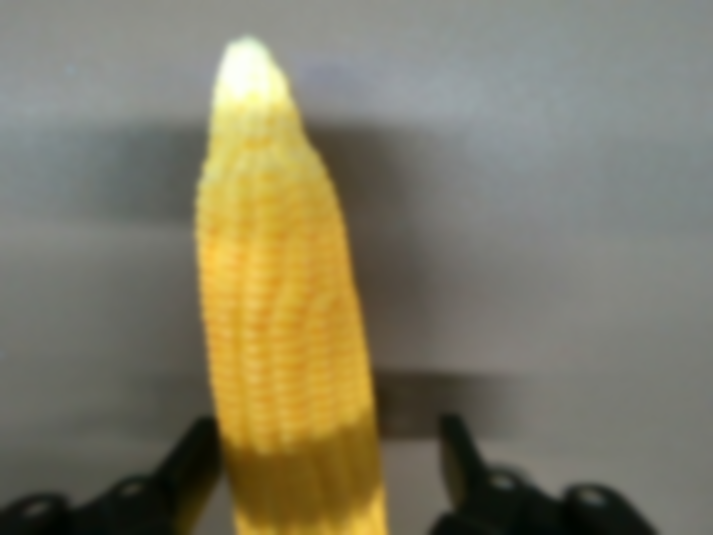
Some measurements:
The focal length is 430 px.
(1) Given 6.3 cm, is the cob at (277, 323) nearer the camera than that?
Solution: nope
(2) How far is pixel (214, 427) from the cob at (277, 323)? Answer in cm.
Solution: 6.2 cm
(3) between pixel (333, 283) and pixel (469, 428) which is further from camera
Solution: pixel (469, 428)
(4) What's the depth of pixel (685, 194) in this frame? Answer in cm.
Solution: 13.7 cm
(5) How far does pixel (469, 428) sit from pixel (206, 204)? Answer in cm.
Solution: 12.3 cm
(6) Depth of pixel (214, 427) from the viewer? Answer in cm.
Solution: 14.4 cm
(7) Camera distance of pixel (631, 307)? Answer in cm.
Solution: 14.8 cm
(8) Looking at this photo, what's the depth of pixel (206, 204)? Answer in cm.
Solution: 10.8 cm
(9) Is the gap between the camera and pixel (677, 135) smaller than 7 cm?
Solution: nope
